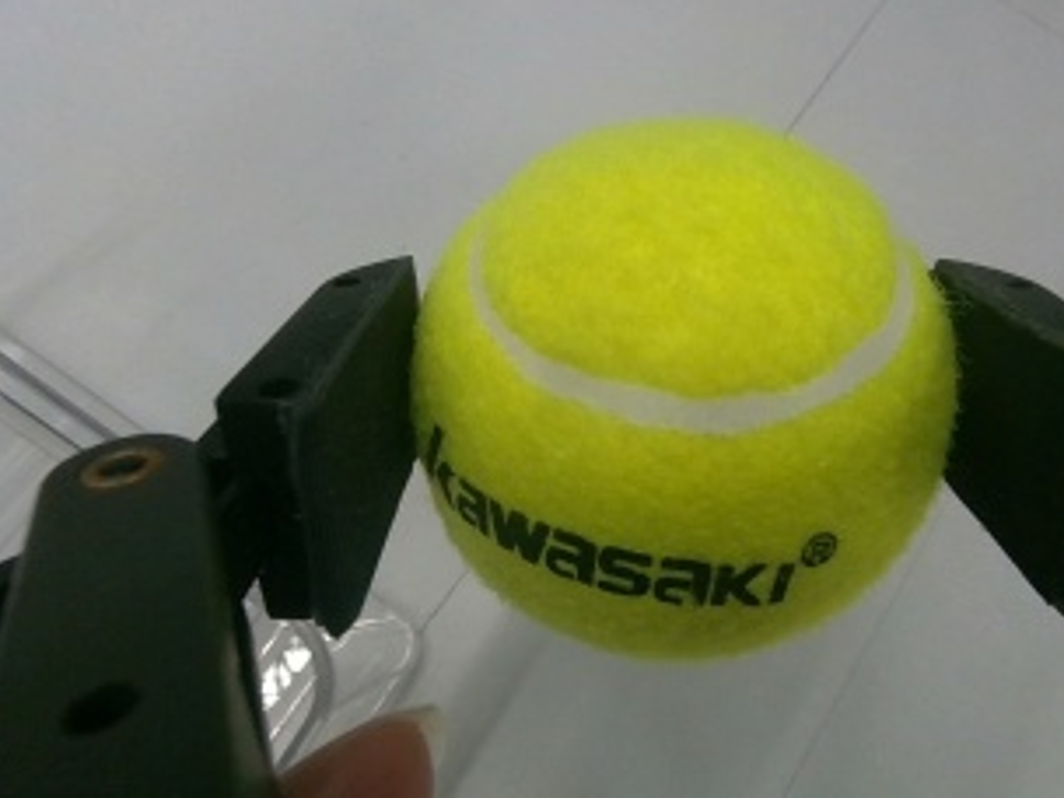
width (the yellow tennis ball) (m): 0.07
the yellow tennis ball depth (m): 0.08
